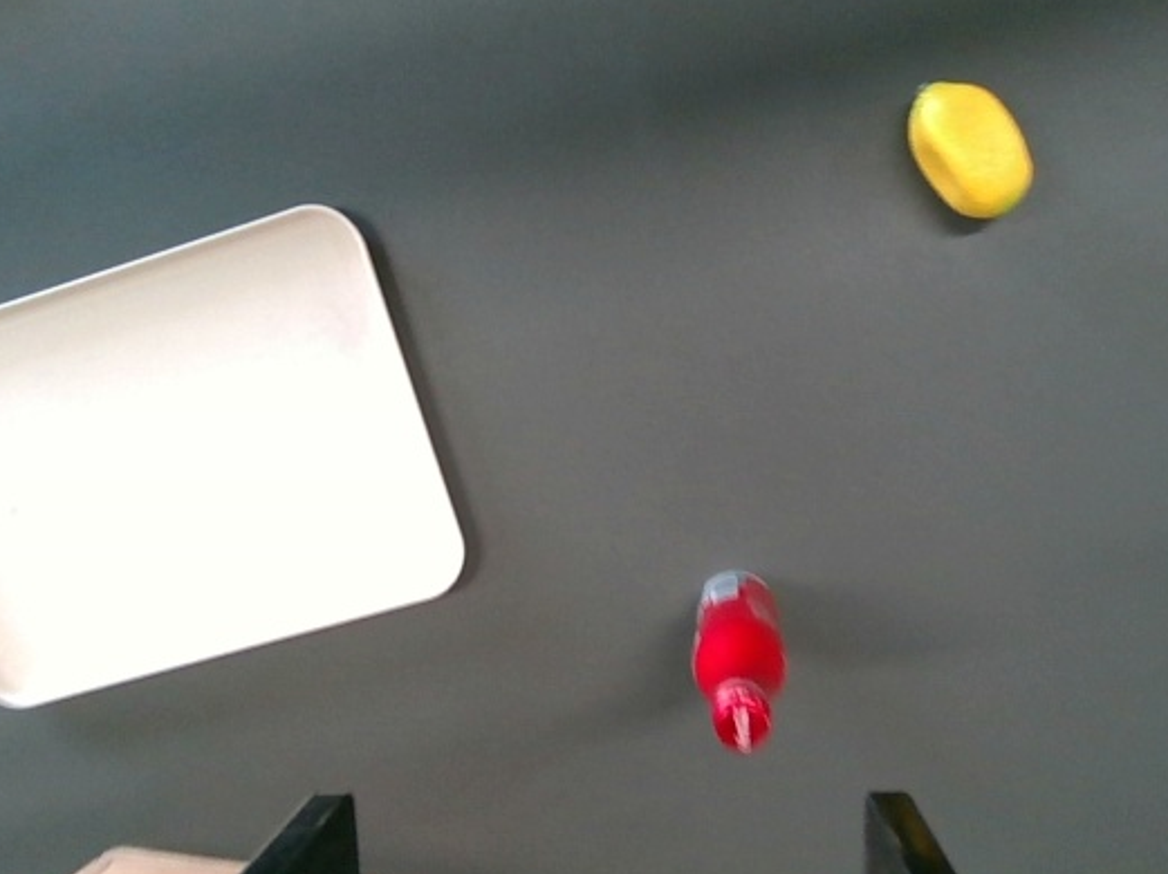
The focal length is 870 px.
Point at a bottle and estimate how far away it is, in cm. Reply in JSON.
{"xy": [738, 655], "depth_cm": 44.6}
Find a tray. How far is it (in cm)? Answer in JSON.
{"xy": [184, 471], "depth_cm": 57.5}
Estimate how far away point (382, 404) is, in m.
0.56
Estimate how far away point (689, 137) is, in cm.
52.8
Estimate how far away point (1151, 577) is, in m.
0.56
